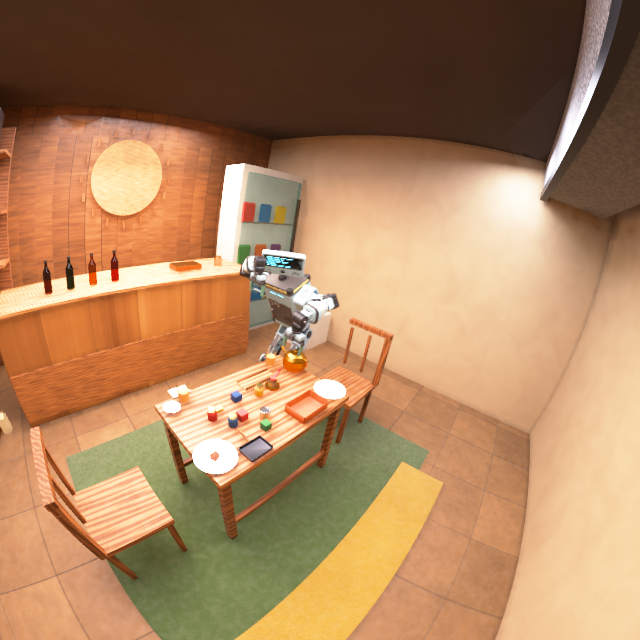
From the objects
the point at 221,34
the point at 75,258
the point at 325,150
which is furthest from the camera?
the point at 325,150

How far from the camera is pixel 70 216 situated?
210.5cm

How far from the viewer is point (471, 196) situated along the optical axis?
249.7 cm

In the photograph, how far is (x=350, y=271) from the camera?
11.990ft

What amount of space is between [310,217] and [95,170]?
301.1 cm

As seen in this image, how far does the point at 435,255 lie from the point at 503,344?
1.281 m

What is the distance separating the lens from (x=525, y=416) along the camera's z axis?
8.291 ft

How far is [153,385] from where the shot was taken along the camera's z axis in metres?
2.431

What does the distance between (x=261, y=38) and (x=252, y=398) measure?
90.87 inches

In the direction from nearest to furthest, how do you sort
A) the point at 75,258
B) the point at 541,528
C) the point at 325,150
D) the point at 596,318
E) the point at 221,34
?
1. the point at 221,34
2. the point at 541,528
3. the point at 596,318
4. the point at 75,258
5. the point at 325,150

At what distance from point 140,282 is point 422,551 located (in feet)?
9.976

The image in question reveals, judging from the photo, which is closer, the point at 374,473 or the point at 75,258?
the point at 374,473

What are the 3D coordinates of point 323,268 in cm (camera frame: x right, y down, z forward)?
(5.0, -73.6, 391.3)

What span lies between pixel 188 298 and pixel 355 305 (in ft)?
7.061

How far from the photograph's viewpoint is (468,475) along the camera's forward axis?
196.4 cm

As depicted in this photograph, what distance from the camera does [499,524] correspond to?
1.440 metres

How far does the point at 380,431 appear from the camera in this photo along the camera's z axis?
8.004 feet

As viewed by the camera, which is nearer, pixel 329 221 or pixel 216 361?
pixel 216 361

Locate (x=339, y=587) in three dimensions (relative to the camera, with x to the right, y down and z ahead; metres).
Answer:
(0.111, 1.528, 1.053)

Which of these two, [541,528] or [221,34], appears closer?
[221,34]

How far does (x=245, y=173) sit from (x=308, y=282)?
1.873 m

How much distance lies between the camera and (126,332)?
2.028m

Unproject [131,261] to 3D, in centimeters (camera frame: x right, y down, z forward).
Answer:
(-246.8, -76.6, 299.0)
